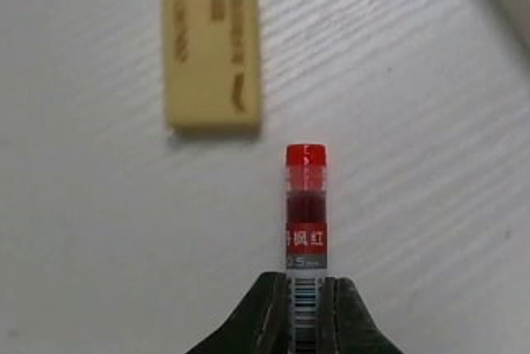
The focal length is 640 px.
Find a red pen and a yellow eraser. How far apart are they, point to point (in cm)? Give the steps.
Red pen: at (305, 159), depth ≈ 14.8 cm
Yellow eraser: at (210, 20), depth ≈ 14.4 cm
Gap in the image plane ≈ 3.8 cm
Depth gap = 14.8 − 14.4 = 0.4 cm
Straight-line distance = √(gap in the image plane² + depth gap²) = √(3.8² + 0.4²) = 3.8 cm
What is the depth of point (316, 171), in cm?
14.9
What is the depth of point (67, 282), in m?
0.15
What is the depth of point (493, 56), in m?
0.16
